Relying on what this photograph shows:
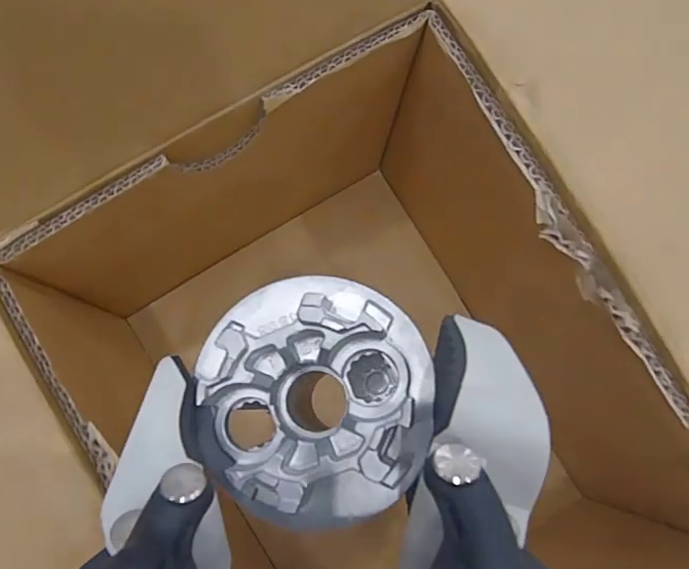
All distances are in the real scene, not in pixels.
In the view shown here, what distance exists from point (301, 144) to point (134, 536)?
0.244 metres

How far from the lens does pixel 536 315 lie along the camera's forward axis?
0.291 meters

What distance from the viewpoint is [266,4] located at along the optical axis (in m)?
0.196

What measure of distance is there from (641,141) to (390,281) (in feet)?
0.632

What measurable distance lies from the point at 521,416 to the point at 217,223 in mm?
257

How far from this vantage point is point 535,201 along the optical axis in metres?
0.240

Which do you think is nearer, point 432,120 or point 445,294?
point 432,120

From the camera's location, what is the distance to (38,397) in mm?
199

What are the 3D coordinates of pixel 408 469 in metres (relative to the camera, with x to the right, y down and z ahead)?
(0.015, 0.044, 0.111)

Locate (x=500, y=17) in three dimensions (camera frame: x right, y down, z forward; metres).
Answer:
(0.074, -0.125, 0.245)

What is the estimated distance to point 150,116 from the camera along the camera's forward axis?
0.697 feet

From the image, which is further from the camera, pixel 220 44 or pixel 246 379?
pixel 220 44

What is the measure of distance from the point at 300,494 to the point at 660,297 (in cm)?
19.7

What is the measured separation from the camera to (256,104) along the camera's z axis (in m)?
0.240

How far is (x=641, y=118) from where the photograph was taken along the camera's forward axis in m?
0.238

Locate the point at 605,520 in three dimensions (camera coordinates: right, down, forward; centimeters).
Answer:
(17.3, 15.8, 31.4)

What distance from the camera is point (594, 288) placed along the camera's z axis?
0.754 feet

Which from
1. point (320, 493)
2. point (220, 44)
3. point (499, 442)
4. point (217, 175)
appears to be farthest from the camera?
point (217, 175)

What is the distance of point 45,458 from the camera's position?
0.193m

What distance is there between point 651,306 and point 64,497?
0.874ft

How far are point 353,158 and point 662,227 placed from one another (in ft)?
0.637

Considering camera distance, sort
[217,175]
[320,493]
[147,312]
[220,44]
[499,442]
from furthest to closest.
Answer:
[147,312] → [217,175] → [220,44] → [320,493] → [499,442]

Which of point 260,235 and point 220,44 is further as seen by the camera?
point 260,235
